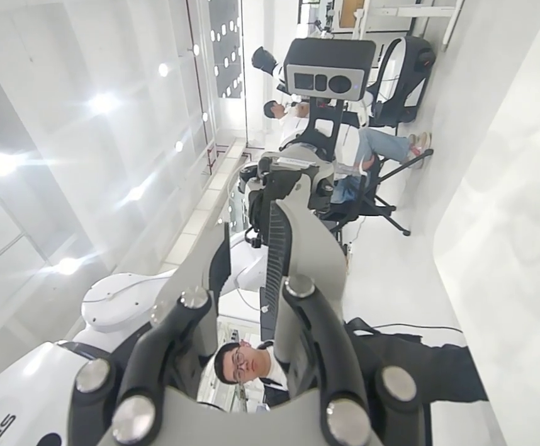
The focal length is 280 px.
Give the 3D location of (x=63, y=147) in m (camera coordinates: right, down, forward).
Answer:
(-2.657, -0.966, 3.341)

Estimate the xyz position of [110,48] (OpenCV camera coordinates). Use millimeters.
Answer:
(-2304, -2500, 3798)

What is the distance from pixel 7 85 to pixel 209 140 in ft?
14.413

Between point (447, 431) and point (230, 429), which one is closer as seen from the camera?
point (230, 429)

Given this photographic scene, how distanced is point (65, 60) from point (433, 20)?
399.0cm

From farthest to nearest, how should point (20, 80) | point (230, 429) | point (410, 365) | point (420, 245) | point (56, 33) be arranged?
point (56, 33) → point (20, 80) → point (420, 245) → point (410, 365) → point (230, 429)

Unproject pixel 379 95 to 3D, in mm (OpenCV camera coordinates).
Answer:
(975, -1159, 2644)

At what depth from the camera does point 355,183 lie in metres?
2.381

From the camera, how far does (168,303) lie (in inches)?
3.27

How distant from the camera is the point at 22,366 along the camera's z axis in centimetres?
36.0

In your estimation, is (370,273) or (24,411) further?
(370,273)

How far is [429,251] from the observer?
6.757ft

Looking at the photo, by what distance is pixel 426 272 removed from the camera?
2.069 meters

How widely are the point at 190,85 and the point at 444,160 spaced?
5.334 metres

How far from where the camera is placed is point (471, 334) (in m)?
0.382

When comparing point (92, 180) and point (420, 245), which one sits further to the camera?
point (92, 180)

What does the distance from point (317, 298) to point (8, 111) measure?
13.914ft

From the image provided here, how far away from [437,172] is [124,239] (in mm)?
4464

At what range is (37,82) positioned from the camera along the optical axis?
2969 mm

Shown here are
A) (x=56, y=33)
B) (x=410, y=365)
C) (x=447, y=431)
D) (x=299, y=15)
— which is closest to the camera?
(x=410, y=365)

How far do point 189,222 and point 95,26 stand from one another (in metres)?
3.776

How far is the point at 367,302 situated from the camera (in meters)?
3.404

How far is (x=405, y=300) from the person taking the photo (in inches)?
92.44
